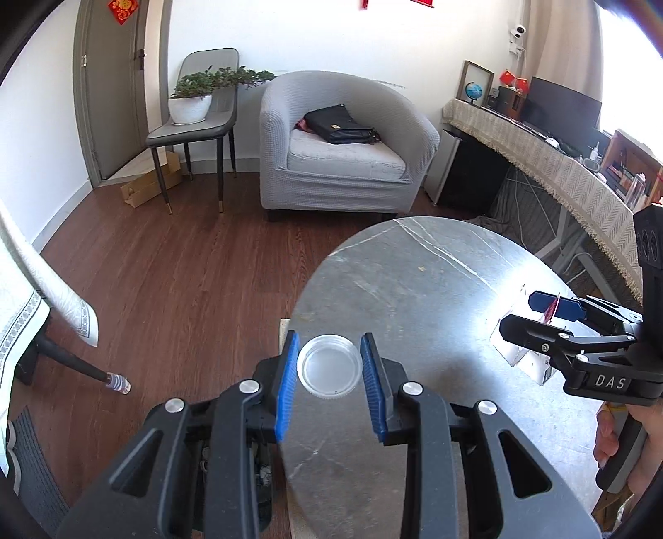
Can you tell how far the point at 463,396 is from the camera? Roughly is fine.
17cm
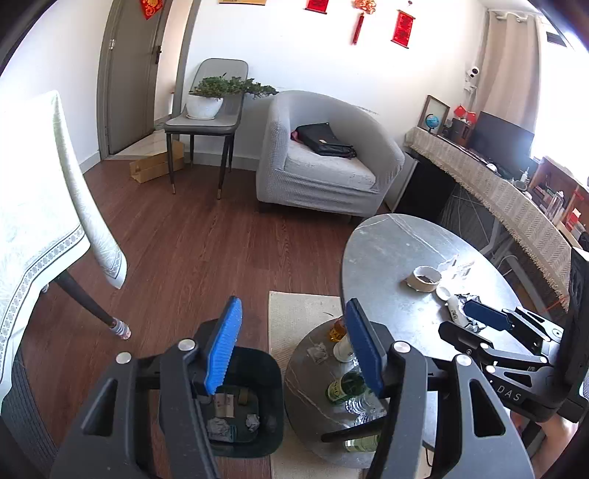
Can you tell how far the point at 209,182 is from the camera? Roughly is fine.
138cm
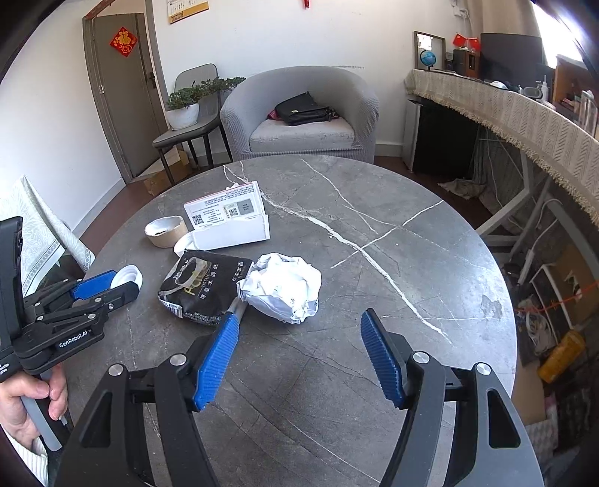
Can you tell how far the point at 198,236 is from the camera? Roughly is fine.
20cm
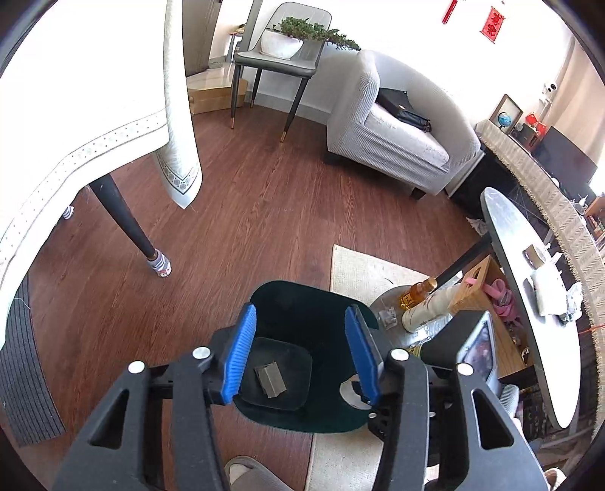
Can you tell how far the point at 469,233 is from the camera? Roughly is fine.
129cm
